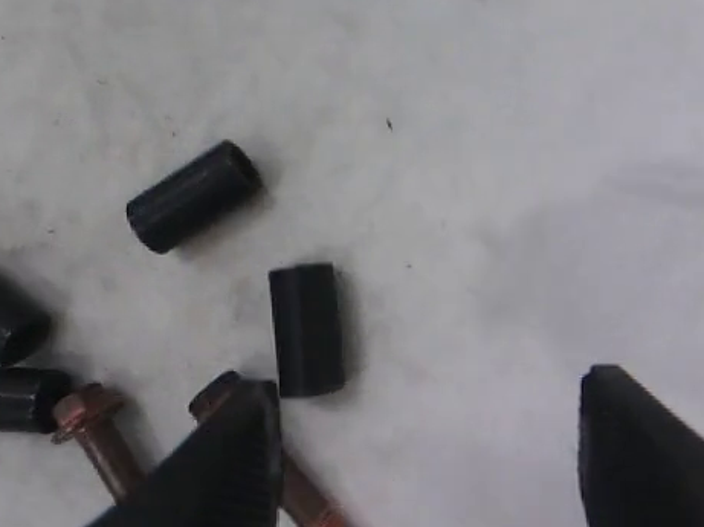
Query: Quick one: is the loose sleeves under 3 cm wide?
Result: Yes.
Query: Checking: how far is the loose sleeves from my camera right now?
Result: It's 19.2 cm away.
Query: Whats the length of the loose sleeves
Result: Probably 3.3 cm.
